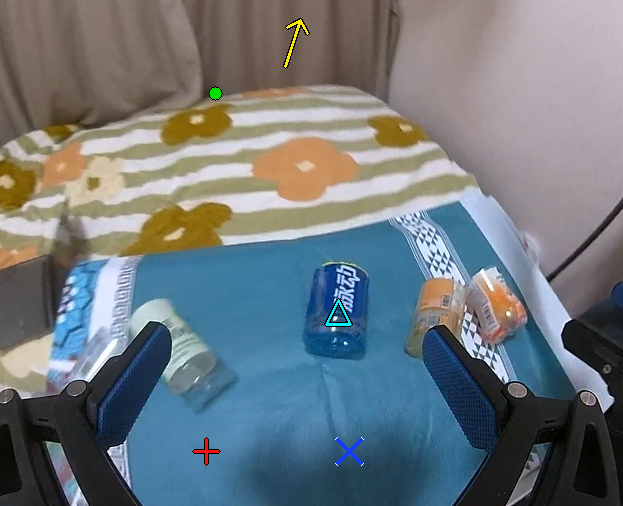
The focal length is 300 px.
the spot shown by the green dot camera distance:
46.6 in
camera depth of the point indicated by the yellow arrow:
40.2 in
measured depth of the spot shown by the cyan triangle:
11.1 in
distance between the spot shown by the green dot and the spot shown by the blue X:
55.2 in
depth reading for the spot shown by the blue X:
9.8 in
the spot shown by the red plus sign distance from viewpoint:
9.4 in
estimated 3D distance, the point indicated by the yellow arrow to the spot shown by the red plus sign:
57.3 in
